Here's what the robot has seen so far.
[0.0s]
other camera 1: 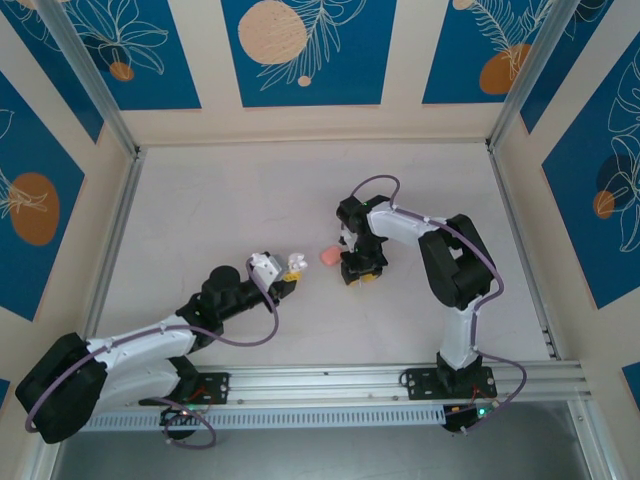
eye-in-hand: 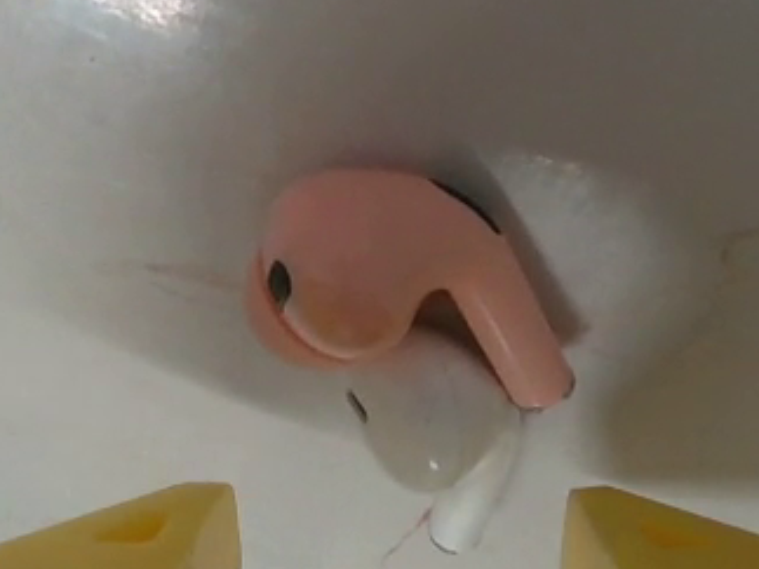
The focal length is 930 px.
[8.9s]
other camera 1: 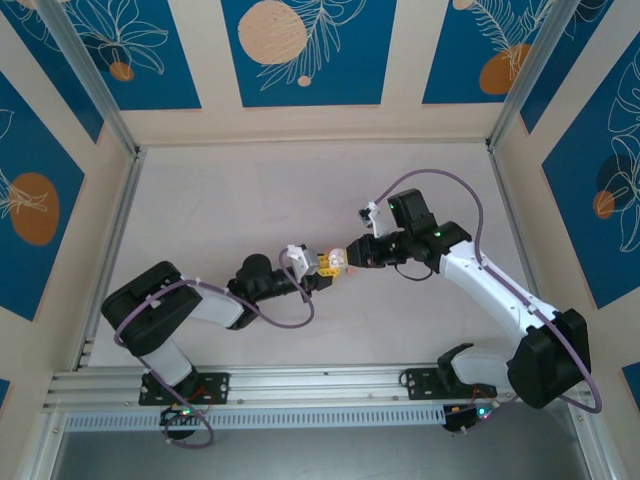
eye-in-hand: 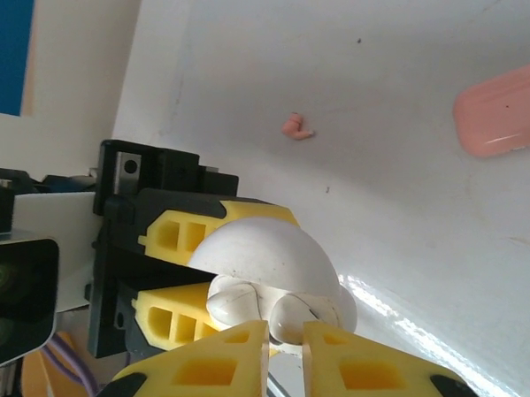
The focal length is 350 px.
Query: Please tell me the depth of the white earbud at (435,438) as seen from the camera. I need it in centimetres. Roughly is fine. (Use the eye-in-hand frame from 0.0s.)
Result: 9 centimeters.
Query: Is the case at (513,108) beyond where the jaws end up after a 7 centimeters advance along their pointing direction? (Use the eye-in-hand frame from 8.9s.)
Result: Yep.
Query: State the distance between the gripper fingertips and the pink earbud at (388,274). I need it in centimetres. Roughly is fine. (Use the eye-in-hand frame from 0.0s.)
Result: 3 centimeters.
